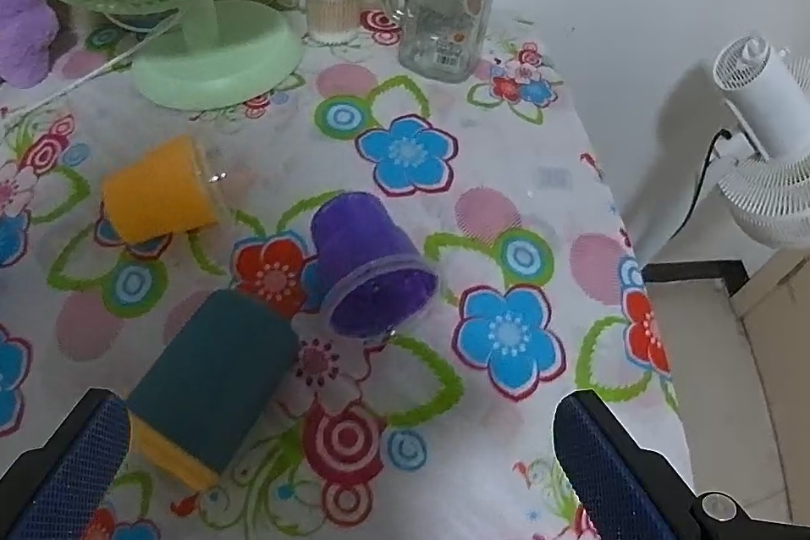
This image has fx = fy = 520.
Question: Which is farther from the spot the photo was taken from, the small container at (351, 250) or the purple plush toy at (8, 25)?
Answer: The purple plush toy.

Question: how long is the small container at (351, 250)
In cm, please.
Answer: 9.0 centimeters.

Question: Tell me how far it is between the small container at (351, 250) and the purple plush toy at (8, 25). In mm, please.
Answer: 441 millimeters.

